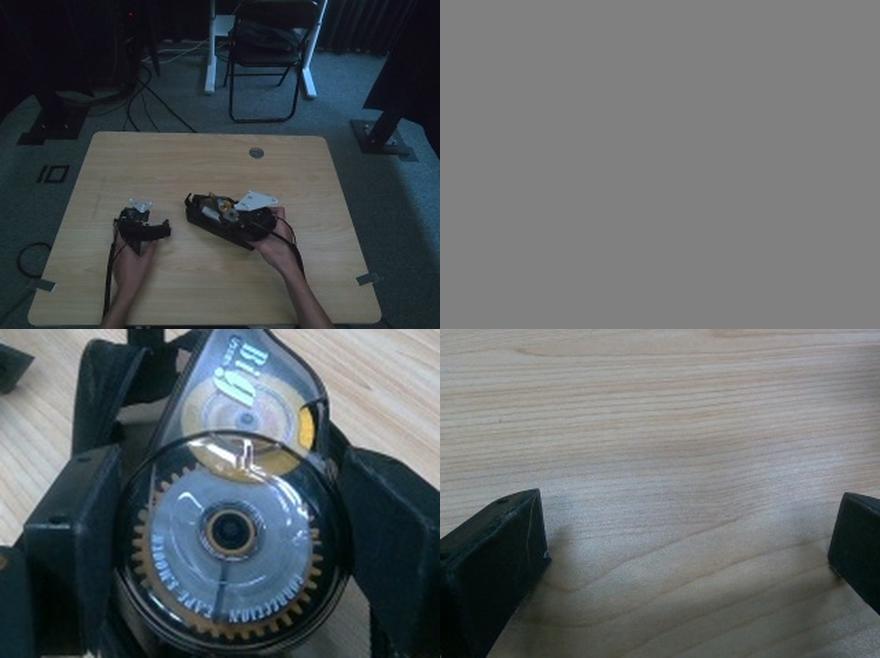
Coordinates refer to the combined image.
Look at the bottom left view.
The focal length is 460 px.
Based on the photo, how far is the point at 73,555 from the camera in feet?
0.231

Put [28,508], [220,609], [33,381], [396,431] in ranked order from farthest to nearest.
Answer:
[396,431], [33,381], [28,508], [220,609]

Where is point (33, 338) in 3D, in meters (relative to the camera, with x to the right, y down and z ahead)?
(-0.116, -0.096, 0.271)

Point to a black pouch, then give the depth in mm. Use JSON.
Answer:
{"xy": [122, 399], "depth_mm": 164}

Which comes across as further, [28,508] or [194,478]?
[28,508]

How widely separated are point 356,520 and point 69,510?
0.056m

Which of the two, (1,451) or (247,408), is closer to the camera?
(247,408)

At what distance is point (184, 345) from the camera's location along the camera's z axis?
20.2cm

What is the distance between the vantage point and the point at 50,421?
0.240 m

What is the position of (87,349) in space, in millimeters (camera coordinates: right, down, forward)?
(-55, -60, 185)

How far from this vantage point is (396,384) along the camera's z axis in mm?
297

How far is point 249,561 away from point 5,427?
7.59 inches

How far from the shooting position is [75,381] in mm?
258

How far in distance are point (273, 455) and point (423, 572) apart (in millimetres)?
33

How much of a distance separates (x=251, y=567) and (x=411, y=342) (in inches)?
11.47

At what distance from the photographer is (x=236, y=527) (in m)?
0.089

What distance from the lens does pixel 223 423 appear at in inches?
3.86

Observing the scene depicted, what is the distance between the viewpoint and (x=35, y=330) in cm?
27.5

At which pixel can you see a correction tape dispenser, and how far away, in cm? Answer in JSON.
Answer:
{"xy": [234, 516], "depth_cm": 8.9}
